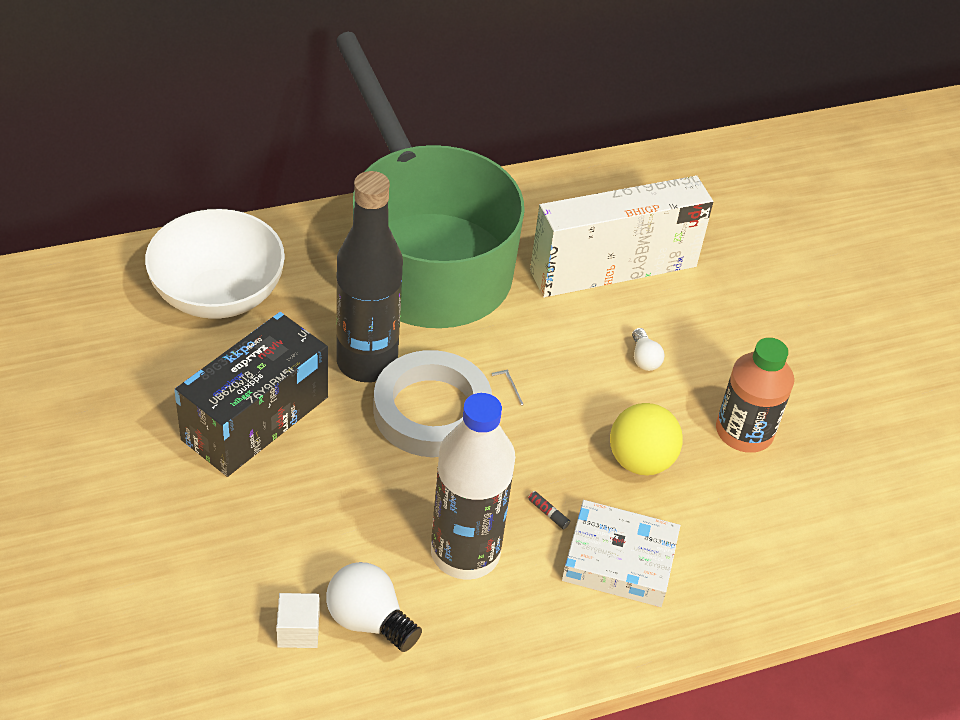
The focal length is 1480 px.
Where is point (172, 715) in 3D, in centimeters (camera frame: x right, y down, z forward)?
(-24.6, 28.5, 118.5)

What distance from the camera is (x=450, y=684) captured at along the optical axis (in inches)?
48.08

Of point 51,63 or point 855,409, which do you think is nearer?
point 855,409

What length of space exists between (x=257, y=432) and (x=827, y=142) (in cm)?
78.1

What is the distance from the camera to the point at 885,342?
4.968ft

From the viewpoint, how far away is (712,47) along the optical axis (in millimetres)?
1887

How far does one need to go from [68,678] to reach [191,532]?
0.17 m

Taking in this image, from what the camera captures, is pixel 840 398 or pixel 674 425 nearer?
pixel 674 425

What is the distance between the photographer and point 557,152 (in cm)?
193.4

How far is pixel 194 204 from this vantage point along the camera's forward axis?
5.874 ft

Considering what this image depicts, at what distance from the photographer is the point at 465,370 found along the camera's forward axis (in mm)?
1415

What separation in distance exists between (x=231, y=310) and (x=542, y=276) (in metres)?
0.32

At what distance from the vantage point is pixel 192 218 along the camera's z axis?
1.50 meters

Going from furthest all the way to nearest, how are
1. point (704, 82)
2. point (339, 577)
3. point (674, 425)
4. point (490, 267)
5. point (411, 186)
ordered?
point (704, 82) > point (411, 186) > point (490, 267) > point (674, 425) > point (339, 577)

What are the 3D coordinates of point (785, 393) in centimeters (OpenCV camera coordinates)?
(27.9, 3.1, 135.0)

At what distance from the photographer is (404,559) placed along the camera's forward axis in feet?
4.26

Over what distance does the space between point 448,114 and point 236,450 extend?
0.65m
